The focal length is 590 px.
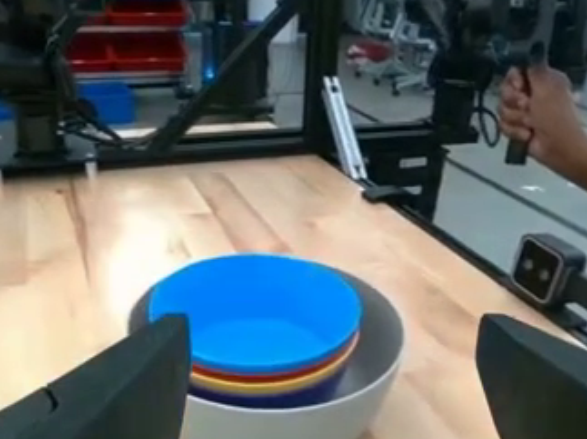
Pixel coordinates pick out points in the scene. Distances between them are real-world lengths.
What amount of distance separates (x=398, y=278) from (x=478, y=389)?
0.151 meters

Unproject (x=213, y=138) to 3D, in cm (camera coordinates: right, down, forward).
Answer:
(-11.1, -11.2, 82.1)

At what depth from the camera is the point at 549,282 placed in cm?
46.3

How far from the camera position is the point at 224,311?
36.7 centimetres

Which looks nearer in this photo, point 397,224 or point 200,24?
point 397,224

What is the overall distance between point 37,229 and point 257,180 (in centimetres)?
26.9

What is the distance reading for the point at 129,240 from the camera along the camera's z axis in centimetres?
55.7

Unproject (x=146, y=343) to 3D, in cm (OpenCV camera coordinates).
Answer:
(-2.3, 1.9, 9.1)

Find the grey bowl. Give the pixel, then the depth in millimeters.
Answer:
[308, 429], 279 millimeters

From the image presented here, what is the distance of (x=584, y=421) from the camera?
0.245 ft

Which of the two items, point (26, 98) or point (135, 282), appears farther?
point (26, 98)

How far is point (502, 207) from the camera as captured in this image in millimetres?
3004

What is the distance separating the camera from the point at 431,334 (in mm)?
439

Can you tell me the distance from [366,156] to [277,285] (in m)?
0.526

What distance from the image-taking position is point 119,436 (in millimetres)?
73

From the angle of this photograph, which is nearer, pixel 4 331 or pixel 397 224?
pixel 4 331

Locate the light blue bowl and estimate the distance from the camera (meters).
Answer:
(251, 314), 0.374 meters

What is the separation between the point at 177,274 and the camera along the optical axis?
35.3cm

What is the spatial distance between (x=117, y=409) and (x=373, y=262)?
481 mm
